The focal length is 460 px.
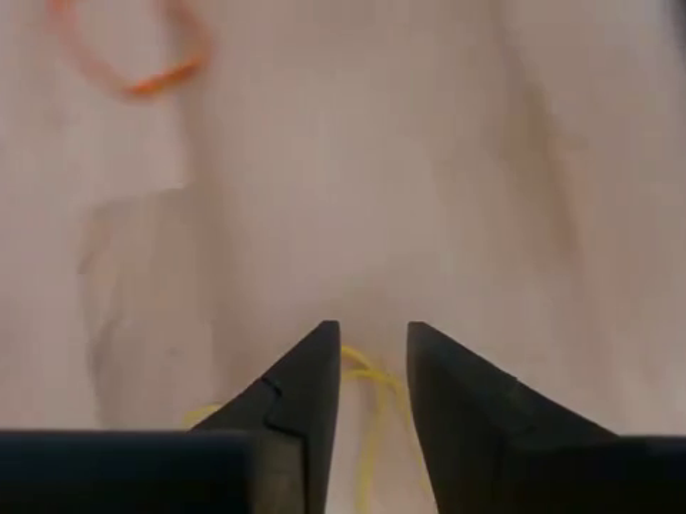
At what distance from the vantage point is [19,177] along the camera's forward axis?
0.18 metres

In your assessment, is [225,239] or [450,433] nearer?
[450,433]

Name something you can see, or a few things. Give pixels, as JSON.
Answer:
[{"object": "thin yellow rubber band", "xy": [379, 379]}]

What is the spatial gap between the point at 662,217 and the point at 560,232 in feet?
0.13

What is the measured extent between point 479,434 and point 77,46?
0.678 ft

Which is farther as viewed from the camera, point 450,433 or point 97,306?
point 97,306

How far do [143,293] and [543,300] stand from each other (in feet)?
0.48

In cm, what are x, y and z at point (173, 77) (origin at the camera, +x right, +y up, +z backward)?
(-6.7, 7.1, -18.3)

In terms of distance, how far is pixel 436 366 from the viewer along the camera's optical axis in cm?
8.3

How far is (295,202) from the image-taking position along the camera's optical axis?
0.575 feet

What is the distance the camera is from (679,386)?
0.17m

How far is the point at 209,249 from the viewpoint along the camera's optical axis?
0.17 metres

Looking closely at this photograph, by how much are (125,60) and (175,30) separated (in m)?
0.02

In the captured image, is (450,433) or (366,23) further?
(366,23)

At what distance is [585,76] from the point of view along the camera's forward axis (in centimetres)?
18.3

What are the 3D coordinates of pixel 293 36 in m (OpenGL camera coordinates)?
(-0.020, 0.089, -0.186)

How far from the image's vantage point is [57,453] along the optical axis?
33 mm

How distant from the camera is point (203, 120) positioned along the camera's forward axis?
0.18 metres
